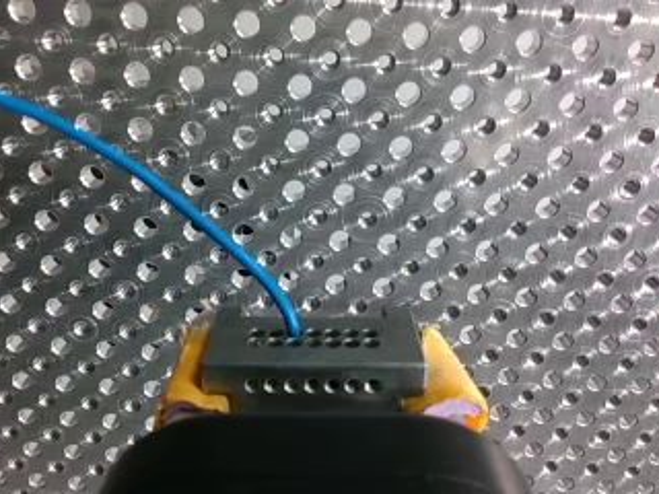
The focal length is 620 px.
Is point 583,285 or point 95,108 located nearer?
point 95,108

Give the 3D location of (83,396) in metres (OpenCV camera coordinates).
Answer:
(-0.115, 0.070, 0.285)

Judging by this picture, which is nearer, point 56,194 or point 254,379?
point 254,379

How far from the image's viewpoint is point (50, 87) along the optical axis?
0.23 metres

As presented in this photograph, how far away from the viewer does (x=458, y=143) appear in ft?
0.79

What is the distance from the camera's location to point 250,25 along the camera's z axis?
223 millimetres

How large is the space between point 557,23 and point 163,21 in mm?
139

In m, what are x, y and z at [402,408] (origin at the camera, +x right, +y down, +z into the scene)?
(0.013, 0.029, 0.112)

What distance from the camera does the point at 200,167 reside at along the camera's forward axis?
24.3 cm

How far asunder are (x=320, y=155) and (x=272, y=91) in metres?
0.03

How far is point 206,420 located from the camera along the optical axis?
7.9 centimetres

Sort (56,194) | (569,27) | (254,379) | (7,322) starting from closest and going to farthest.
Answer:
(254,379)
(569,27)
(56,194)
(7,322)

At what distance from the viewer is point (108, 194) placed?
9.72 inches

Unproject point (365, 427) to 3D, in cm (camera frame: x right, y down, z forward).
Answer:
(0.5, 2.3, 7.9)

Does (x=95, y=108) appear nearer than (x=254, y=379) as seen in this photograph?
No

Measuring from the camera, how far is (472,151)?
24.2 centimetres

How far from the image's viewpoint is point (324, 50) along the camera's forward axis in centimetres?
22.7

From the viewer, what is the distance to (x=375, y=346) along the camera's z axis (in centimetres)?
11.7

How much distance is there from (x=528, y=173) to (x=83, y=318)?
0.645ft

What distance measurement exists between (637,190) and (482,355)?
9.2 centimetres

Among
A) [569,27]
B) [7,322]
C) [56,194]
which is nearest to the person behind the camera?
[569,27]

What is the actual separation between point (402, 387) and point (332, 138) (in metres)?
0.14

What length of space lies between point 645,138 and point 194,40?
0.566 feet
